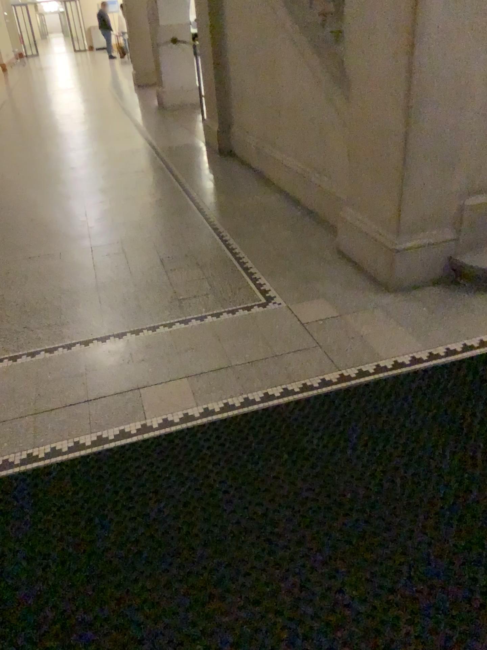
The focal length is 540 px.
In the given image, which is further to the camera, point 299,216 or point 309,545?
point 299,216

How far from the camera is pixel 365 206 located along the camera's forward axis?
2846 mm

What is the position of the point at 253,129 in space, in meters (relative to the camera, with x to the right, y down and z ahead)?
(0.10, -1.65, 4.71)

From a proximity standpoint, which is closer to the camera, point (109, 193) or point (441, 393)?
point (441, 393)

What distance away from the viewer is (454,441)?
178 centimetres

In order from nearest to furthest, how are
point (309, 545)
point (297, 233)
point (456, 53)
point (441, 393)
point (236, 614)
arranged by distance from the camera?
point (236, 614) → point (309, 545) → point (441, 393) → point (456, 53) → point (297, 233)

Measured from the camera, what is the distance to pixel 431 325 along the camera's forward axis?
2383 mm

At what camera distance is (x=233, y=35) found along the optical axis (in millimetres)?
4758

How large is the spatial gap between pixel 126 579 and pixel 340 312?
155cm

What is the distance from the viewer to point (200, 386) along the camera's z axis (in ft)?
7.05

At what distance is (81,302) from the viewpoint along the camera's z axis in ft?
9.38

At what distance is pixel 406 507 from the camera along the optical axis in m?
1.57

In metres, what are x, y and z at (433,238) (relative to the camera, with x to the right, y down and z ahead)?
(0.95, -0.39, 2.65)

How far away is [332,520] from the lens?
1.55 meters

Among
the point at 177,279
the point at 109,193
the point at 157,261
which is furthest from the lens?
the point at 109,193

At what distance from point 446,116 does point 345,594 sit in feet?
6.57

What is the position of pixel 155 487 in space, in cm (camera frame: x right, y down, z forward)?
(-28, 54, 171)

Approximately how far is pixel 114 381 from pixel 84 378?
0.14 m

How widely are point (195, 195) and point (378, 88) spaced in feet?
6.87

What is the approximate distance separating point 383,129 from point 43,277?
2062mm

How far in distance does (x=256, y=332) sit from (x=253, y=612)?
51.6 inches

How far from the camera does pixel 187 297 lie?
2826 millimetres

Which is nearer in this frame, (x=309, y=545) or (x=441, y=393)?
(x=309, y=545)
